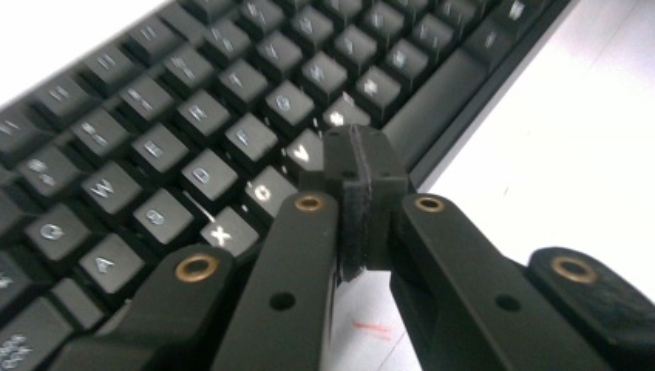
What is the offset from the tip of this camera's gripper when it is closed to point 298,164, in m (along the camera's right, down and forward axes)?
(-0.014, -0.002, 0.005)

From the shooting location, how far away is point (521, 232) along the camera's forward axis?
0.428ft

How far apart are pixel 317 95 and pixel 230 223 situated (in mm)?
57

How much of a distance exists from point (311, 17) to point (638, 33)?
0.176 meters

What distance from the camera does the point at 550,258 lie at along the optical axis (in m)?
0.059

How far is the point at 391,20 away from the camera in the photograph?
138 millimetres

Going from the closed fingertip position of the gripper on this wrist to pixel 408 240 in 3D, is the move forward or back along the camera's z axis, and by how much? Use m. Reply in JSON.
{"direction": "back", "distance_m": 0.039}

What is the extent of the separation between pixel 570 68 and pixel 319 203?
0.164m

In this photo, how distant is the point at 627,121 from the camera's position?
6.07 inches

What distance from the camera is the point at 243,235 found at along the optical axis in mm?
103

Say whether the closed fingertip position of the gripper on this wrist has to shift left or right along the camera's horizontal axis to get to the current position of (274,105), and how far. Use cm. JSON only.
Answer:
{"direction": "left", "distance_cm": 2.4}

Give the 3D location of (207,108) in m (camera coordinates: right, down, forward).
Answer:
(-0.042, -0.027, 0.117)

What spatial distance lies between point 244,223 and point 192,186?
21 mm

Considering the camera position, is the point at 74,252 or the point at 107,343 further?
the point at 74,252

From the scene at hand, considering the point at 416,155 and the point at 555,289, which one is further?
the point at 416,155

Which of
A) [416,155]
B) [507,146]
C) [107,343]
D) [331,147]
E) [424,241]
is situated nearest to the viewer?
[107,343]

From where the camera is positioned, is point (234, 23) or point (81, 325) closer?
point (81, 325)

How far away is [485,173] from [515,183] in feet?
0.042

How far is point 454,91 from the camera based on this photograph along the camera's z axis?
13.1cm

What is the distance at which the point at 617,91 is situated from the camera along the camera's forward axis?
160 millimetres

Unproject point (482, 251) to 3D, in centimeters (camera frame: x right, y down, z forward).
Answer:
(2.7, 1.2, 5.9)

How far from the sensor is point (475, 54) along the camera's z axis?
138mm

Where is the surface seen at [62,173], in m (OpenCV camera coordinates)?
(-0.084, -0.004, 0.105)

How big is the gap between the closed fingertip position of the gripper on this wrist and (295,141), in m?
0.024

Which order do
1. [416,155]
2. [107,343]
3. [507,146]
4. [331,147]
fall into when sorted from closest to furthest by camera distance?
[107,343], [331,147], [416,155], [507,146]

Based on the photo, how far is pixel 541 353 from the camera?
0.134ft

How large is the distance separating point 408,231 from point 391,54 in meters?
0.089
